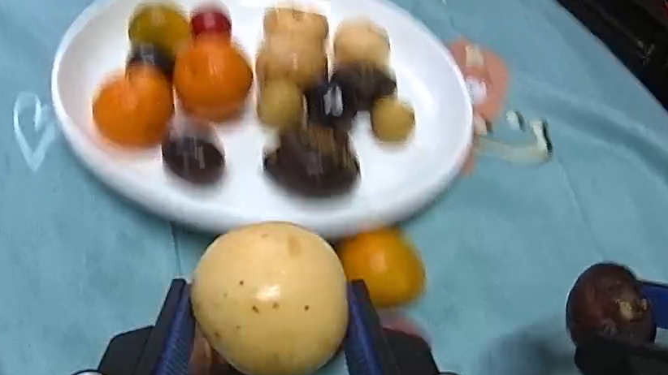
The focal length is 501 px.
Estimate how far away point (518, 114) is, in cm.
33.3
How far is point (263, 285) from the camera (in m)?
0.10
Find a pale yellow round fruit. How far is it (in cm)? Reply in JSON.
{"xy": [270, 299], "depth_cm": 9.7}
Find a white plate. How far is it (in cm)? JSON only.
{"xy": [131, 174], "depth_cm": 21.9}
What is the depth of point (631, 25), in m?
0.81
